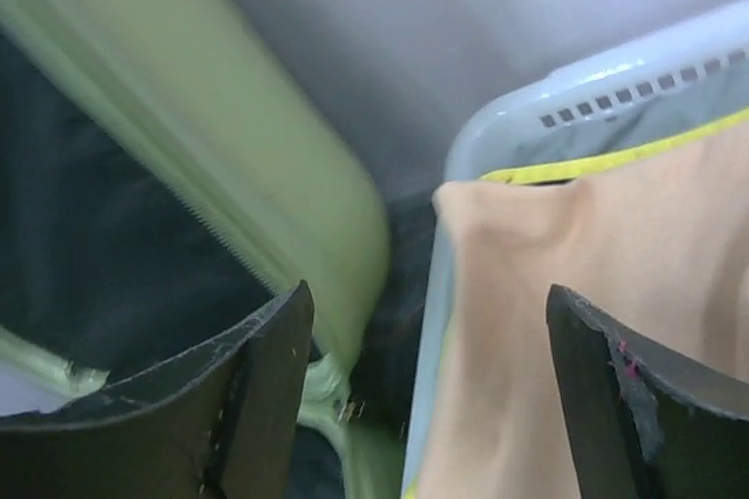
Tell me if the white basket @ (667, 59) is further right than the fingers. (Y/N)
Y.
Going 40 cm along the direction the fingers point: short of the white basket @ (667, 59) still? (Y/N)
N.
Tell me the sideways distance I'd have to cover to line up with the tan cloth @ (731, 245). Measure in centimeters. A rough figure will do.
10 cm right.
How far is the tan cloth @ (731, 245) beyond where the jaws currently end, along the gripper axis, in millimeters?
~27 mm.
